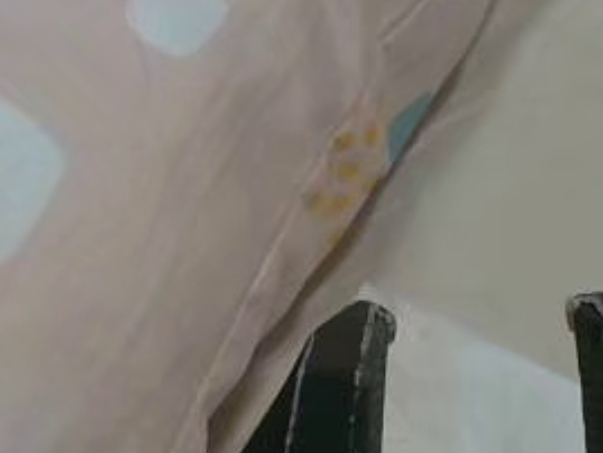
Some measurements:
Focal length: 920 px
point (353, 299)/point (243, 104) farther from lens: Point (353, 299).
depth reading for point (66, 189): 21.1 centimeters.
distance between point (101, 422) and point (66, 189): 5.1 centimeters.
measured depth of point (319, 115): 25.6 centimeters.
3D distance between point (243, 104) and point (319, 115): 2.7 centimeters.
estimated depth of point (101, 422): 20.1 centimeters.
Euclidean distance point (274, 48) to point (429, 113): 11.5 centimeters.
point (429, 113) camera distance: 34.7 centimeters.
